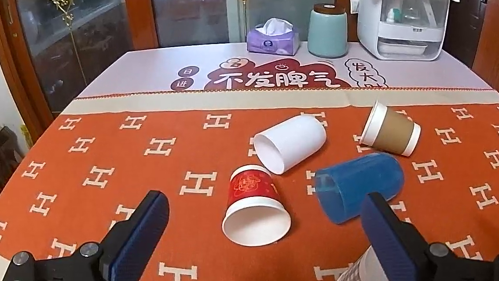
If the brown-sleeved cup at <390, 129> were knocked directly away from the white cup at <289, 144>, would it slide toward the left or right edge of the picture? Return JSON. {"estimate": "right"}
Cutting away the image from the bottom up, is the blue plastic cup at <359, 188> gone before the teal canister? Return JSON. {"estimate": "yes"}
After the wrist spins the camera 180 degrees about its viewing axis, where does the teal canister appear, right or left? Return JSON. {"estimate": "left"}
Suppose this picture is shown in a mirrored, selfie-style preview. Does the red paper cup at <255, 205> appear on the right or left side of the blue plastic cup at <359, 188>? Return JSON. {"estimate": "right"}
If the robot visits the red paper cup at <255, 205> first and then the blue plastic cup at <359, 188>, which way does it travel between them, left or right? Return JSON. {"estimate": "right"}
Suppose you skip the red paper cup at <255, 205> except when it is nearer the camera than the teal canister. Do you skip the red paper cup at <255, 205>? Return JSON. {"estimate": "no"}
